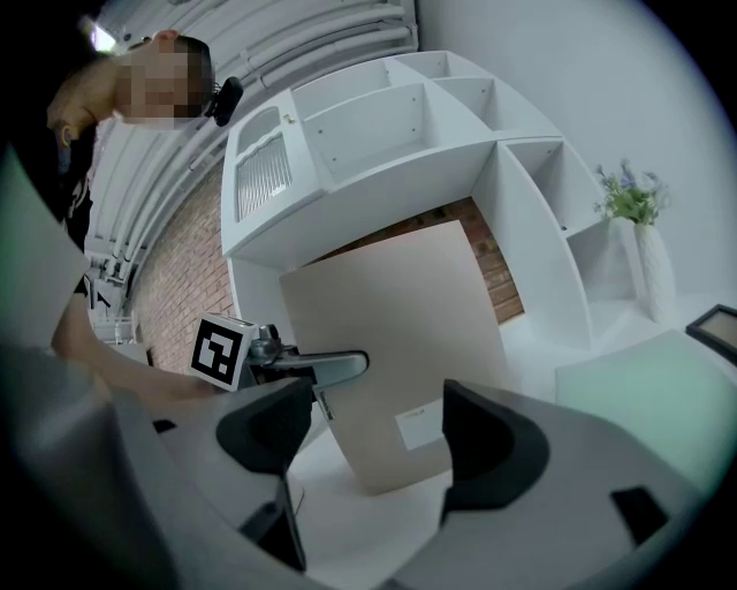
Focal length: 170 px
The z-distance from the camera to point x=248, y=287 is 0.39 meters.
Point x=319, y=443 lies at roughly 0.39 meters from the camera.
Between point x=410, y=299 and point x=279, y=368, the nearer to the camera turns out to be point x=279, y=368.
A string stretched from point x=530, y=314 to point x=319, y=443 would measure 0.71 meters.
